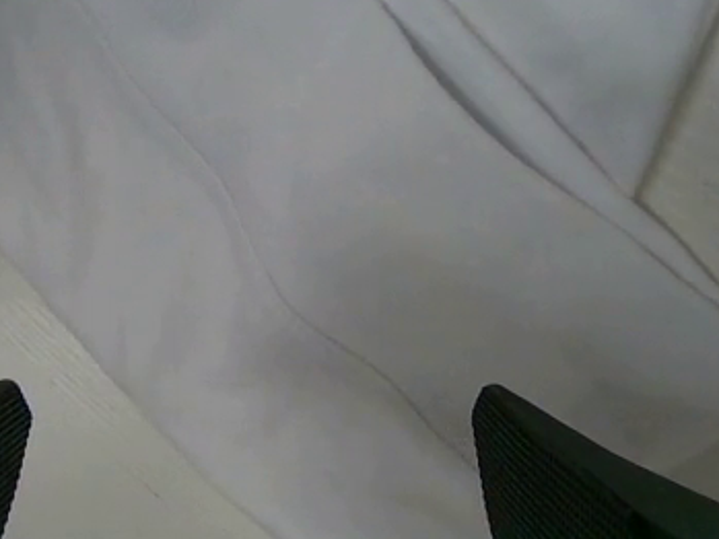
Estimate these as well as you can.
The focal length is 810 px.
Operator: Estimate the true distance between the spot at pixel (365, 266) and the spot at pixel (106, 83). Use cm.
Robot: Approx. 10.3cm.
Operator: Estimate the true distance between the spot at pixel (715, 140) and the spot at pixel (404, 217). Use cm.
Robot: Approx. 7.2cm.
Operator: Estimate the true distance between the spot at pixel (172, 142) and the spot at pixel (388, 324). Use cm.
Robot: Approx. 8.5cm.
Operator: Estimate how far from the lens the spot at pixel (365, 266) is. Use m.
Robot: Approx. 0.216m.
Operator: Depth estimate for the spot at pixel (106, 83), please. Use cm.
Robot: Approx. 24.6cm.
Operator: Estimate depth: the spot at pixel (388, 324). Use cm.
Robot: Approx. 21.8cm.
